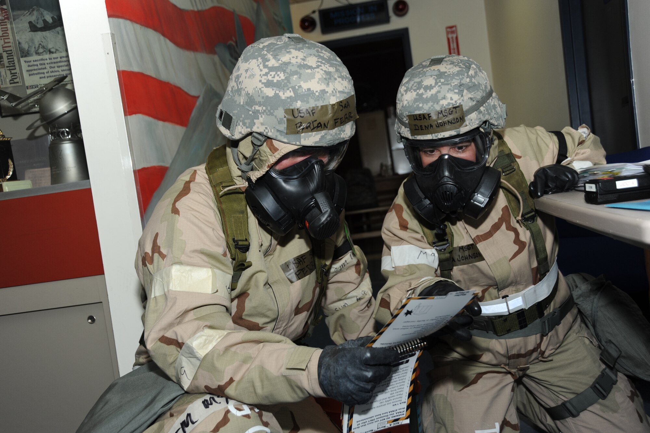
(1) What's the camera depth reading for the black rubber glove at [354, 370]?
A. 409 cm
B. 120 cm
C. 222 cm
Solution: B.
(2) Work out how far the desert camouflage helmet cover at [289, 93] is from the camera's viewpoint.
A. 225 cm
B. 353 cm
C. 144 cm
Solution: C.
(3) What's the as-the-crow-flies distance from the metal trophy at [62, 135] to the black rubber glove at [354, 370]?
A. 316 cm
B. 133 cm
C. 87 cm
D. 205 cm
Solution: B.
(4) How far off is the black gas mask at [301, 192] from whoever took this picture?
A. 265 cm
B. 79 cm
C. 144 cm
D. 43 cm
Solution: C.
